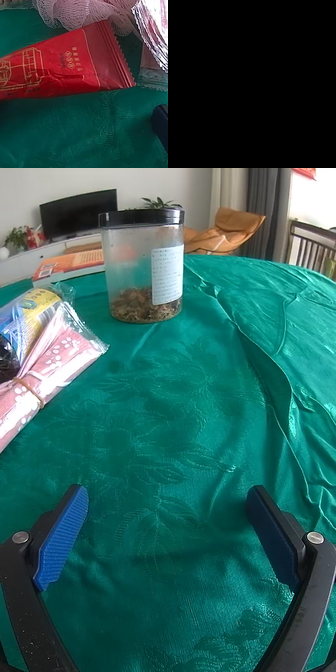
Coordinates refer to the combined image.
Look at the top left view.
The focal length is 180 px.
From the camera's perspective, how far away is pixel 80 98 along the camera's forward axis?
0.12m

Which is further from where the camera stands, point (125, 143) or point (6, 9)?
point (6, 9)

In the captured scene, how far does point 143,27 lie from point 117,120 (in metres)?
0.06

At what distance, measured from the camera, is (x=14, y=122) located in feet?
0.36

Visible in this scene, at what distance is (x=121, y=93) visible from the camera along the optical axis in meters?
0.12

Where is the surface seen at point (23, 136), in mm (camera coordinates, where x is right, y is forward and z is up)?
(-37, 108, -34)

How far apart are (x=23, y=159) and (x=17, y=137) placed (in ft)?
0.05

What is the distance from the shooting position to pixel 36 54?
3.53 inches

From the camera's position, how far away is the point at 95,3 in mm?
105

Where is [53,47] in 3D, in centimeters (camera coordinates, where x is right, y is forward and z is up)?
(-1.6, 9.3, 1.9)

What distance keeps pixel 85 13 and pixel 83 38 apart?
2.1cm

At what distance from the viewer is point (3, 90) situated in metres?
0.09

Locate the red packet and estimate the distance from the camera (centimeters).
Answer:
(29, 75), 8.6 centimeters

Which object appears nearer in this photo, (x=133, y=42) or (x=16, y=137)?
(x=16, y=137)

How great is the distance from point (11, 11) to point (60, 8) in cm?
7.2

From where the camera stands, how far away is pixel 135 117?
0.384 feet

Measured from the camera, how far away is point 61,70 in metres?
0.09

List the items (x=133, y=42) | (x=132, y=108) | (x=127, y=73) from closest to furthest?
(x=127, y=73) < (x=132, y=108) < (x=133, y=42)
